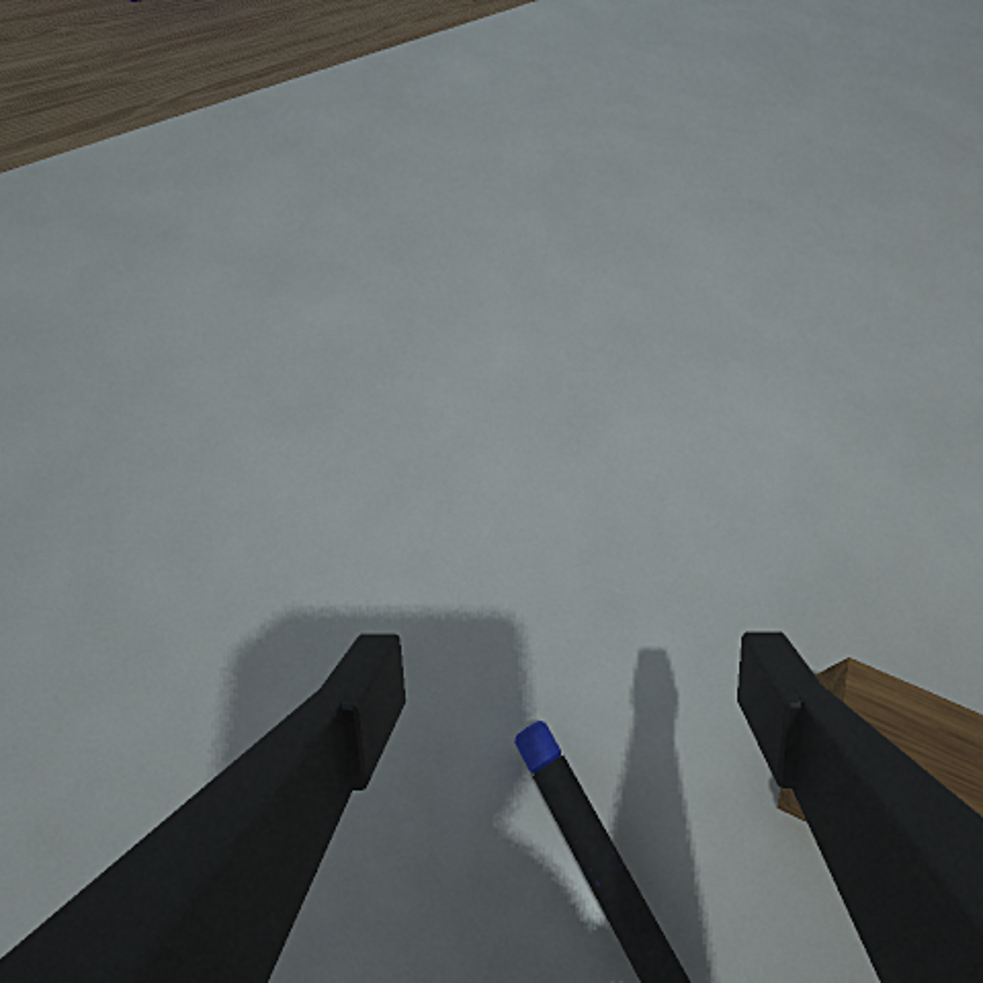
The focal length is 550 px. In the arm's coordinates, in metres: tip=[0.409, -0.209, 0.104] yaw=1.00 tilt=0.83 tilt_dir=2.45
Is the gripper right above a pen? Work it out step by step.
Pen: at (599, 859)
Going straight down, the gripper lands at: (548, 718)
Error right in the picture ≈ 0.011 m
Error up in the picture ≈ -0.030 m
Picture right, in the arm's axes = (cos(yaw), sin(yaw)) = (cos(1.00), sin(1.00)) = (0.540, 0.841)
Picture up, in the arm's axes = (-sin(yaw), cos(yaw)) = (-0.841, 0.540)
Move = error right * picture right + error up * picture up = 0.011 * (0.540, 0.841) + (-0.030) * (-0.841, 0.540) = (0.031, -0.007) m
Target = tip + move = (0.409, -0.209) + (0.031, -0.007) = (0.440, -0.216) m
Distance to move = sqrt(0.031^2 + (-0.007)^2) = 0.032 m
Lined up (within 0.02 m)? 0.032 >= 0.02, so no
